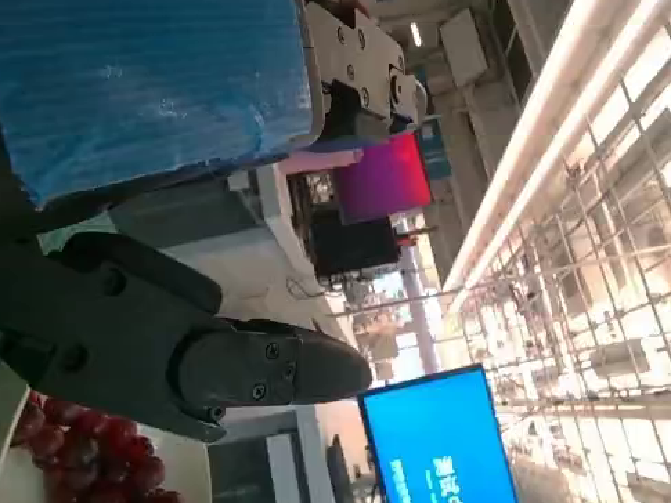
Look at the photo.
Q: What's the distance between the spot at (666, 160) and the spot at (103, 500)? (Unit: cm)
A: 372.3 centimeters
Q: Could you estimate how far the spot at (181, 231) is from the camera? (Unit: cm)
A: 187.0 centimeters
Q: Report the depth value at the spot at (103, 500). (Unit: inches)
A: 11.5 inches
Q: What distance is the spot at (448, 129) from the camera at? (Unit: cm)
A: 536.4 centimeters
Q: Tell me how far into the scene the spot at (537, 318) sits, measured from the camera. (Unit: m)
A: 5.227 meters
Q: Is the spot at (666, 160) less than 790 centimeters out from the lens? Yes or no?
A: yes
